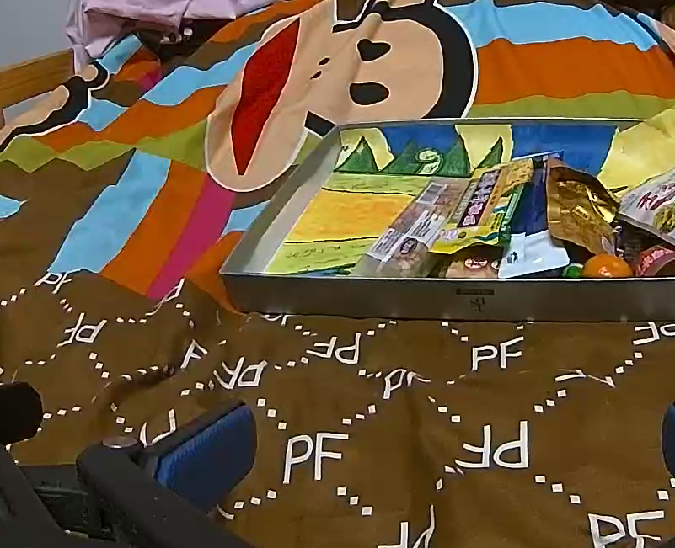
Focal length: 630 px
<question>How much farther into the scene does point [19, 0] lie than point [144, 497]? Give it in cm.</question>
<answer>118.1 cm</answer>
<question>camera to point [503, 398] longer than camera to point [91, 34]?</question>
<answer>no</answer>
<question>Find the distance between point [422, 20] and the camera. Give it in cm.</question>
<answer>70.5 cm</answer>
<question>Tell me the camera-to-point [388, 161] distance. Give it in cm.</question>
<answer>59.9 cm</answer>
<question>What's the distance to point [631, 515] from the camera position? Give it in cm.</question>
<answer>21.4 cm</answer>
